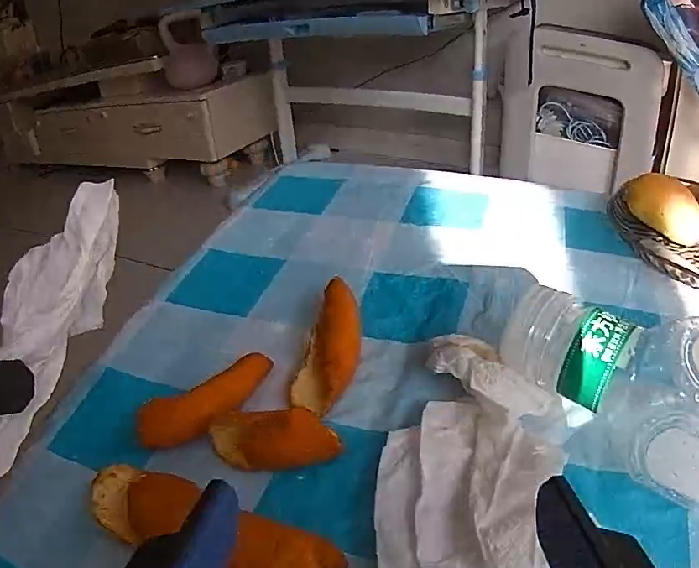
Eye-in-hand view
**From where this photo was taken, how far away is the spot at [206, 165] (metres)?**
1.485 metres.

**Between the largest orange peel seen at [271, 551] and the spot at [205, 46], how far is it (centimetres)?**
150.8 centimetres.

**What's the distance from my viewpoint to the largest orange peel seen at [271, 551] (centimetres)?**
14.1 centimetres.

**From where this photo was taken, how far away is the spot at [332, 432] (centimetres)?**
18.9 centimetres.

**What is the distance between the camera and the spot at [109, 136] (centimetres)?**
163.8 centimetres.

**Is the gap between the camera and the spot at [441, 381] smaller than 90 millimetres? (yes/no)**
No.

